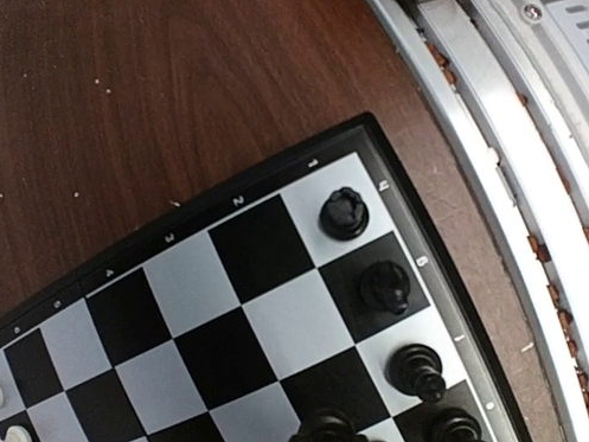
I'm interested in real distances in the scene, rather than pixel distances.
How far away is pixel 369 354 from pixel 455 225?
6.5 cm

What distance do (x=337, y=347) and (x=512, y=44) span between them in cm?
16.5

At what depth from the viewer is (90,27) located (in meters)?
0.20

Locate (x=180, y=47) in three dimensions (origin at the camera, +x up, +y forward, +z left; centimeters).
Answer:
(8.8, 18.7, 5.9)

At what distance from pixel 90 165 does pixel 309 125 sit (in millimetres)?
110

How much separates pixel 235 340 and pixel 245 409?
0.03m

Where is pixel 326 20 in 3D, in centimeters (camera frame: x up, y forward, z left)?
(9.9, 18.0, -1.4)

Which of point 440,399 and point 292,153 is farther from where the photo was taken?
point 292,153

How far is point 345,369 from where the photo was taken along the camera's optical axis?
13.8cm

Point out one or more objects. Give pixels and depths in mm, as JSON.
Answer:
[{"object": "black pawn", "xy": [332, 429], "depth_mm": 90}, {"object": "metal rail", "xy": [551, 187], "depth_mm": 154}]

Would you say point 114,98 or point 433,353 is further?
point 114,98

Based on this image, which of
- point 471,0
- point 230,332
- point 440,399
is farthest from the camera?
point 471,0

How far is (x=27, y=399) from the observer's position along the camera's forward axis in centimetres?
15.1

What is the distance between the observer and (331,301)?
142mm

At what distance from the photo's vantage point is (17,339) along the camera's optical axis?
0.16 meters

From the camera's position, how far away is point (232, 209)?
15.2 centimetres

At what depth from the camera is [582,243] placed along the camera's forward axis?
0.15 meters

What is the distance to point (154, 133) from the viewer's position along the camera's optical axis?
180 mm
